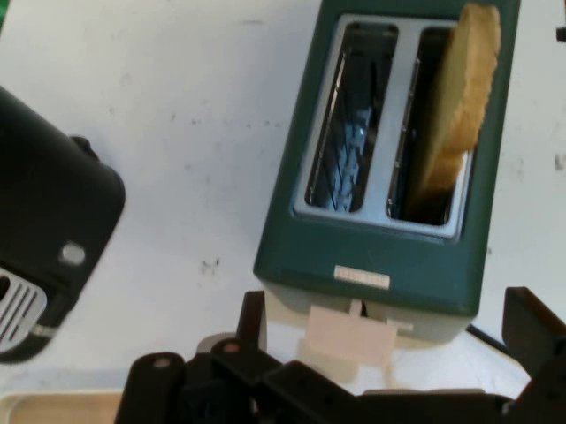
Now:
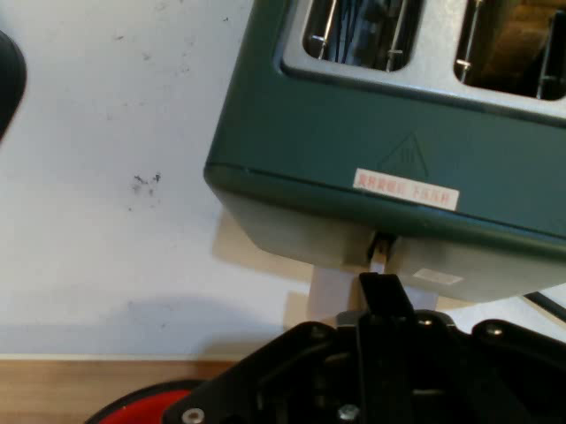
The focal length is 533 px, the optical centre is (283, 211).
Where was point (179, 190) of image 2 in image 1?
[233, 271]
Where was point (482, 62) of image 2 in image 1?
[413, 195]
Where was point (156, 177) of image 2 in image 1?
[217, 263]
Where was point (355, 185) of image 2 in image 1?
[335, 275]
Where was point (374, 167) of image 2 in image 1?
[344, 264]
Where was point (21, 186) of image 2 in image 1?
[125, 273]
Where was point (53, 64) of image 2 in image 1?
[144, 187]
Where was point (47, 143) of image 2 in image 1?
[141, 242]
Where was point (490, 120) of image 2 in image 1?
[405, 237]
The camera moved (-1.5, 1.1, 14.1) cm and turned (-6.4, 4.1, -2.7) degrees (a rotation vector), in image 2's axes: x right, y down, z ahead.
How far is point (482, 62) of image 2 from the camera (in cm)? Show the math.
In image 1: (413, 195)
Lens distortion: small
Corrected for the turn = (413, 195) rotated by (6.4, -4.1, 2.7) degrees = (376, 141)
Disparity in x = 376 - 482 = -106 px
Pixels from centre = 376 - 283 = 93 px
Depth = (focal length * move right - pixels from centre * move ahead) / disparity = (533 * (-1.5) - 93 * 14.1) / (-106) = (-799.5 - 1311.3) / (-106) = -2110.8 / (-106) = 19.9 cm
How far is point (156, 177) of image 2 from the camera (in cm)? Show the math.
In image 1: (217, 263)
Lens distortion: small
Corrected for the turn = (217, 263) rotated by (6.4, -4.1, 2.7) degrees = (177, 199)
Disparity in y = 199 - 177 = 22 px
Pixels from centre = 199 - 211 = -12 px
Depth = (focal length * move down - pixels from centre * move ahead) / disparity = (533 * 1.1 - (-12) * 14.1) / 22 = (586.3 - (-169.2)) / 22 = 755.5 / 22 = 34.3 cm
